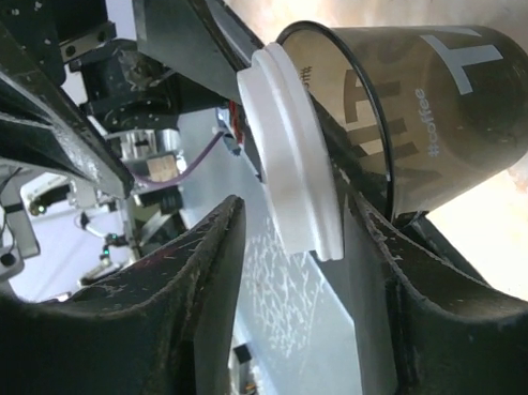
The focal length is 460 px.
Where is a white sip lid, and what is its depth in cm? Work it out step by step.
Position in the image: (298, 181)
Endpoints: (264, 47), (316, 251)
Span in pixels = √((316 − 264)² + (251 − 47)²) = 211 px
Physical span ≈ 6.9 cm
Distance from the camera = focal length × physical span ÷ span in pixels = 460 × 6.9 ÷ 211 = 15.0 cm
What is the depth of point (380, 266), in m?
0.09
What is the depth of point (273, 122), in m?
0.14
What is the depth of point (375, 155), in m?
0.14
